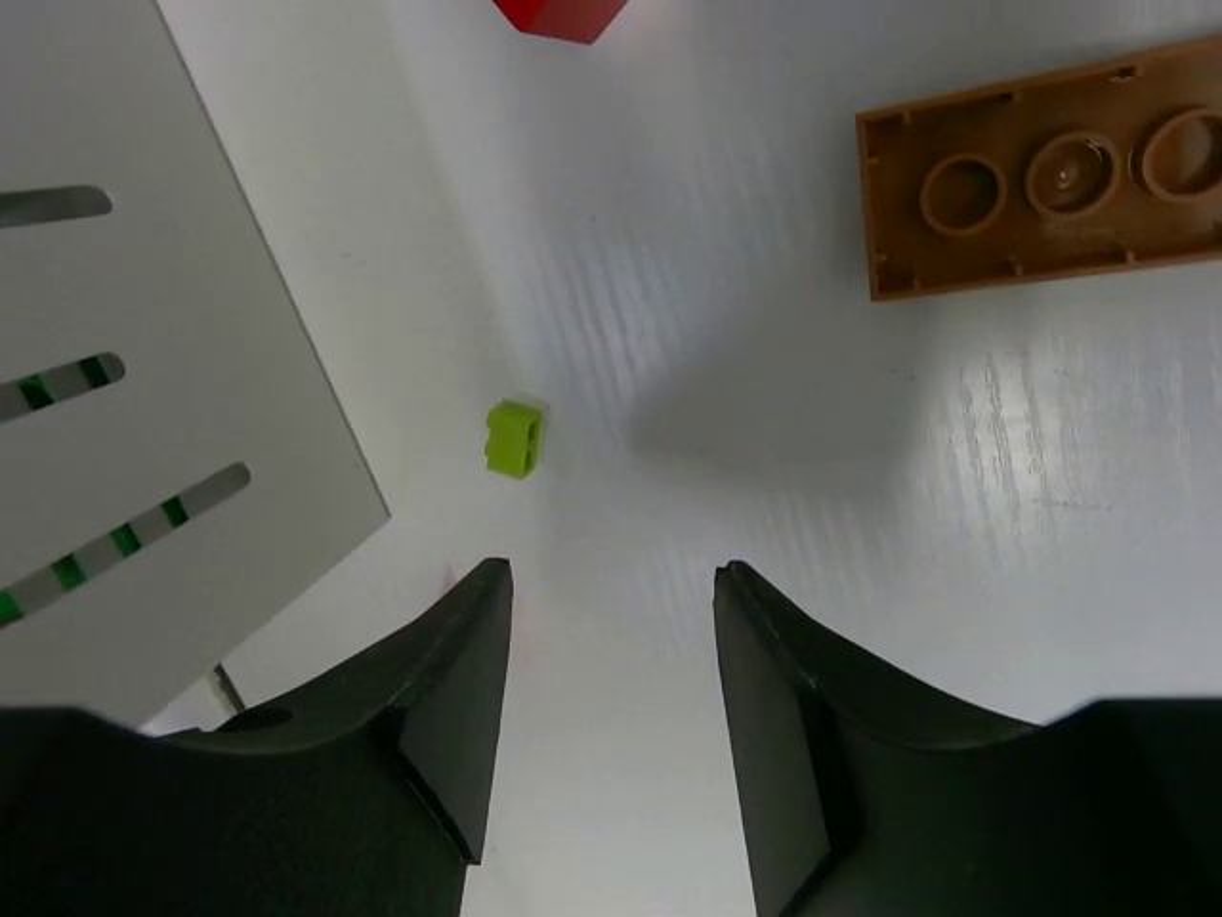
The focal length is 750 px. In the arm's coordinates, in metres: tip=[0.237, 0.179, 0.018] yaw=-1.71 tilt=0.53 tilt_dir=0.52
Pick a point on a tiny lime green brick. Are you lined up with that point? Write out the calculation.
Tiny lime green brick: pixel (516, 425)
Going straight down, the gripper lands at: (662, 496)
Offset right in the picture ≈ -0.035 m
Offset up in the picture ≈ 0.016 m
Picture right, in the arm's axes = (cos(yaw), sin(yaw)) = (cos(-1.71), sin(-1.71)) = (-0.139, -0.990)
Picture up, in the arm's axes = (-sin(yaw), cos(yaw)) = (0.990, -0.139)
Move = offset right × picture right + offset up × picture up = -0.035 × (-0.139, -0.990) + 0.016 × (0.990, -0.139) = (0.021, 0.032) m
Goal = tip + move = (0.237, 0.179) + (0.021, 0.032) = (0.258, 0.211) m
Distance to move = √(0.021² + 0.032²) = 0.038 m
Lined up (within 0.02 m)? 0.038 ≥ 0.02, so no
